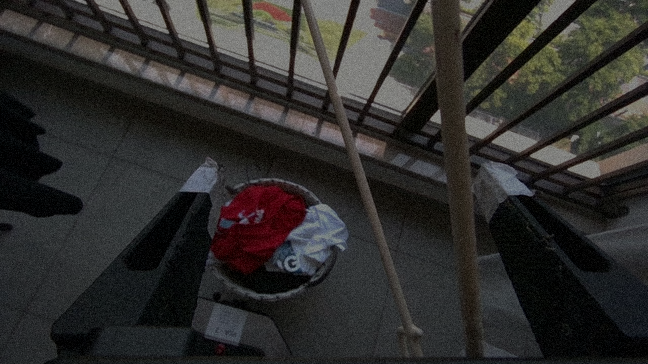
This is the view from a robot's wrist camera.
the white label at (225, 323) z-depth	0.943 meters
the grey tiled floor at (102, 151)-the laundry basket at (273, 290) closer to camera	the laundry basket
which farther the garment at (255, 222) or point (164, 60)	point (164, 60)
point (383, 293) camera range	1.268 meters
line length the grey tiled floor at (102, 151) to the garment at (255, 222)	0.830 meters
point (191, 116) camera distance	1.297 meters
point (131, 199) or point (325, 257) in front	point (325, 257)
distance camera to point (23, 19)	1.096 meters
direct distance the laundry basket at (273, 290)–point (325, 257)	0.179 meters
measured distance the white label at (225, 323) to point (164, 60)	0.872 meters
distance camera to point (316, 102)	1.094 meters
